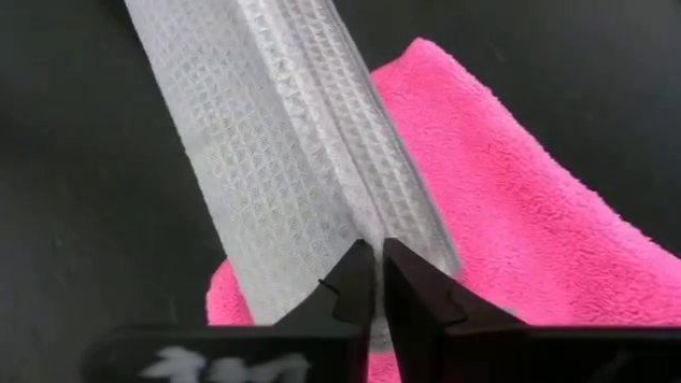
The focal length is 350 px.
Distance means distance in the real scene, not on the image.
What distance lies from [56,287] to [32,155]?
78 millimetres

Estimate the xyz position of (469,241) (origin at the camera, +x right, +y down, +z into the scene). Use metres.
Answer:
(0.058, 0.022, 0.156)

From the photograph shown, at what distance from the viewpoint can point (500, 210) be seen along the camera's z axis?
0.527 ft

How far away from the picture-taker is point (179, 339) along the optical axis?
34 millimetres

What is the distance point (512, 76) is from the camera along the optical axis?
196 mm

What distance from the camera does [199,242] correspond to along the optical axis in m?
0.183

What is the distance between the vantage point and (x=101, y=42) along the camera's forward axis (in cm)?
21.2

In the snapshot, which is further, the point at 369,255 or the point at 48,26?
the point at 48,26

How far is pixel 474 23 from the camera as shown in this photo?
204mm

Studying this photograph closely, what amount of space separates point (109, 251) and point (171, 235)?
0.113 ft

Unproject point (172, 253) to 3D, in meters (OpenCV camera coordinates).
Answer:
(-0.088, 0.032, 0.182)

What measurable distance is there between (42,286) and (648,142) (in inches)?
12.98

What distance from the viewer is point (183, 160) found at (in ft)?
0.632

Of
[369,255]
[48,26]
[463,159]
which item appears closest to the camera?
[369,255]

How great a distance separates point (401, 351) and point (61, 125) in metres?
0.225

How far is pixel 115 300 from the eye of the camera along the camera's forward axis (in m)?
0.178

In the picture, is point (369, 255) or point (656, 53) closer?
point (369, 255)
